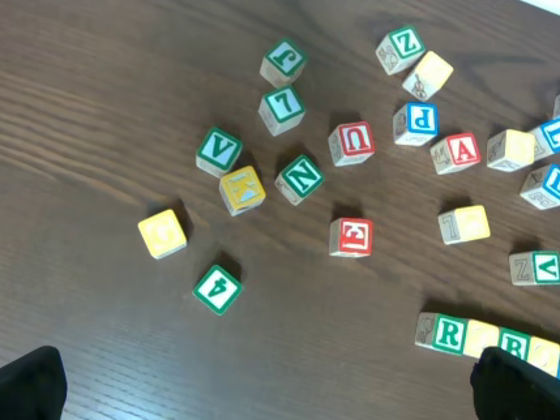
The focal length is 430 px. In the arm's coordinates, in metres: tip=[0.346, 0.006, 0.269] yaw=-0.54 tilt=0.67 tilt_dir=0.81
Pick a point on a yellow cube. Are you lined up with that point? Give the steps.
Yellow cube: pixel (162, 232)
Spot straight below the gripper: (208, 324)
Offset right in the picture ≈ -0.041 m
Offset up in the picture ≈ 0.074 m
Picture right, in the arm's axes = (cos(yaw), sin(yaw)) = (cos(-0.54), sin(-0.54)) = (0.858, -0.514)
Picture up, in the arm's axes = (-sin(yaw), cos(yaw)) = (0.514, 0.858)
Move = offset right * picture right + offset up * picture up = -0.041 * (0.858, -0.514) + 0.074 * (0.514, 0.858) = (0.003, 0.085) m
Target = tip + move = (0.346, 0.006) + (0.003, 0.085) = (0.349, 0.091) m
Distance to move = sqrt(0.003^2 + 0.085^2) = 0.085 m
Lined up (within 0.02 m)? 0.085 >= 0.02, so no
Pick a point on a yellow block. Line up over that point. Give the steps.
Yellow block: pixel (481, 331)
Spot straight below the gripper: (208, 324)
Offset right in the picture ≈ 0.233 m
Offset up in the picture ≈ -0.005 m
Picture right, in the arm's axes = (cos(yaw), sin(yaw)) = (cos(-0.54), sin(-0.54)) = (0.858, -0.514)
Picture up, in the arm's axes = (-sin(yaw), cos(yaw)) = (0.514, 0.858)
Move = offset right * picture right + offset up * picture up = 0.233 * (0.858, -0.514) + (-0.005) * (0.514, 0.858) = (0.197, -0.124) m
Target = tip + move = (0.346, 0.006) + (0.197, -0.124) = (0.543, -0.118) m
Distance to move = sqrt(0.197^2 + (-0.124)^2) = 0.233 m
Lined up before moving (within 0.02 m)? 0.233 >= 0.02, so no
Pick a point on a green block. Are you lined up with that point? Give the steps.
Green block: pixel (449, 337)
Spot straight below the gripper: (208, 324)
Offset right in the picture ≈ 0.203 m
Offset up in the picture ≈ -0.009 m
Picture right, in the arm's axes = (cos(yaw), sin(yaw)) = (cos(-0.54), sin(-0.54)) = (0.858, -0.514)
Picture up, in the arm's axes = (-sin(yaw), cos(yaw)) = (0.514, 0.858)
Move = offset right * picture right + offset up * picture up = 0.203 * (0.858, -0.514) + (-0.009) * (0.514, 0.858) = (0.170, -0.112) m
Target = tip + move = (0.346, 0.006) + (0.170, -0.112) = (0.516, -0.106) m
Distance to move = sqrt(0.170^2 + (-0.112)^2) = 0.204 m
Lined up (within 0.02 m)? 0.204 >= 0.02, so no
